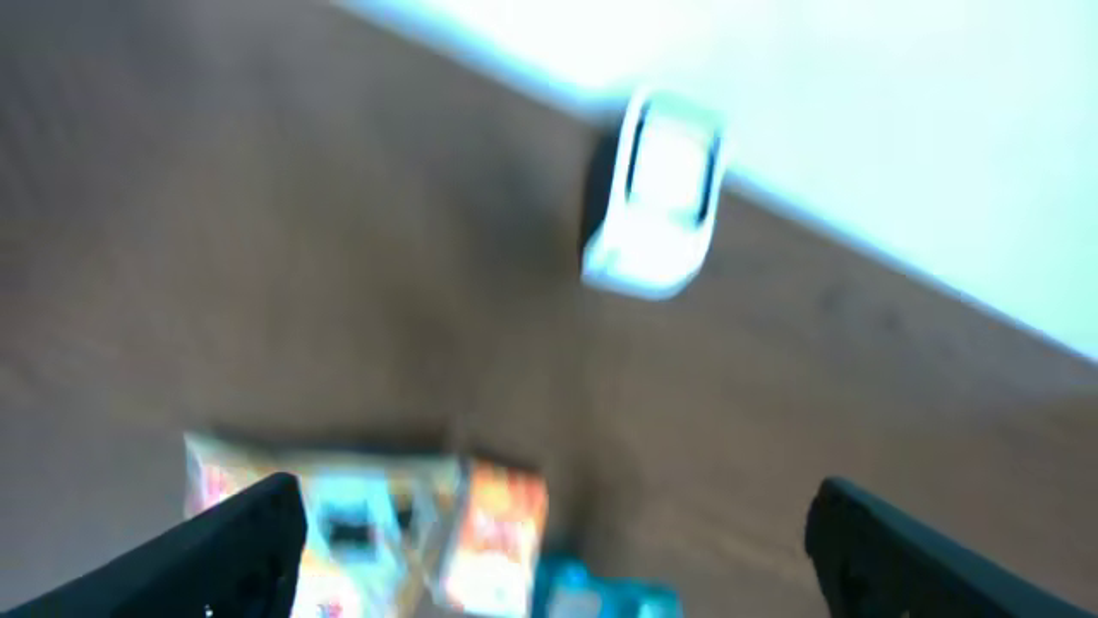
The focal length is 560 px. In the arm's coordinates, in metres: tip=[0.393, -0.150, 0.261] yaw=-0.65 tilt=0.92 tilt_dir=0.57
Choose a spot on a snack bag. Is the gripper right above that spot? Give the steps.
Snack bag: pixel (326, 514)
Spot straight below the gripper: (370, 525)
Offset right in the image ≈ -0.021 m
Offset up in the image ≈ 0.005 m
Image right, in the arm's axes = (cos(yaw), sin(yaw)) = (cos(-0.65), sin(-0.65)) = (0.796, -0.605)
Image up, in the arm's axes = (-sin(yaw), cos(yaw)) = (0.605, 0.796)
Move = offset right × image right + offset up × image up = -0.021 × (0.796, -0.605) + 0.005 × (0.605, 0.796) = (-0.014, 0.017) m
New position = tip + move = (0.393, -0.150) + (-0.014, 0.017) = (0.379, -0.133) m
Distance to move = √((-0.014)² + 0.017²) = 0.022 m
Lined up (within 0.02 m)? 0.022 ≥ 0.02, so no
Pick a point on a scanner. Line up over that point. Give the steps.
Scanner: pixel (657, 194)
Spot straight below the gripper: (370, 525)
Offset right in the image ≈ 0.172 m
Offset up in the image ≈ 0.230 m
Image right, in the arm's axes = (cos(yaw), sin(yaw)) = (cos(-0.65), sin(-0.65)) = (0.796, -0.605)
Image up, in the arm's axes = (-sin(yaw), cos(yaw)) = (0.605, 0.796)
Move = offset right × image right + offset up × image up = 0.172 × (0.796, -0.605) + 0.230 × (0.605, 0.796) = (0.276, 0.079) m
New position = tip + move = (0.393, -0.150) + (0.276, 0.079) = (0.669, -0.071) m
Distance to move = √(0.276² + 0.079²) = 0.287 m
Lined up before moving (within 0.02 m)? 0.287 ≥ 0.02, so no
